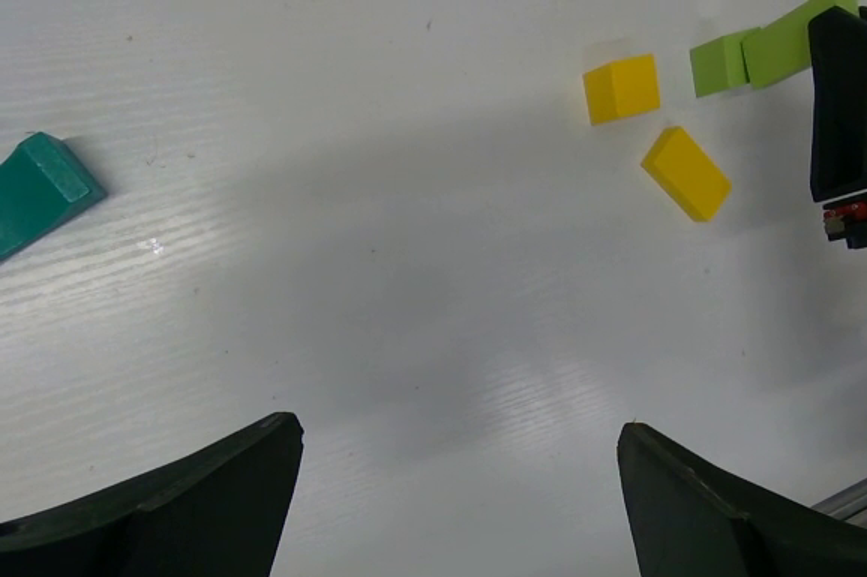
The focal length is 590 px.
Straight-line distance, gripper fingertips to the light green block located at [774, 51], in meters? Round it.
about 0.25 m
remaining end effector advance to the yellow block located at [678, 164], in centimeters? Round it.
about 20 cm
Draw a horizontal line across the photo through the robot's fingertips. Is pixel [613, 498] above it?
no
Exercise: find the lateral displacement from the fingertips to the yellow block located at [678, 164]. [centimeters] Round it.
11 cm to the right
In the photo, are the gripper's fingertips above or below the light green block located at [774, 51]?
below
